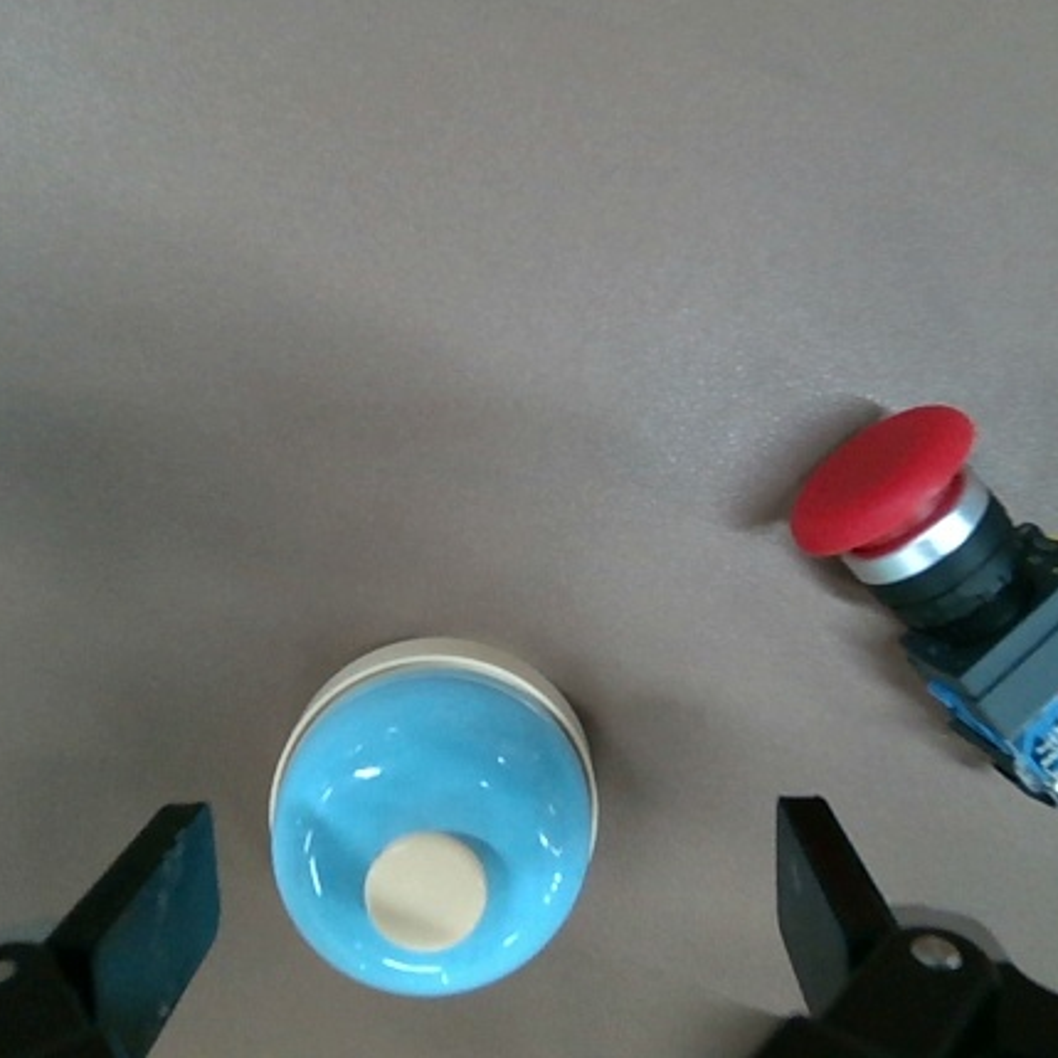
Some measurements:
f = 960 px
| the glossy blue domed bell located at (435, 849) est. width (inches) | 2.3 |
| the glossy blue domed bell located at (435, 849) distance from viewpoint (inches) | 6.1 |
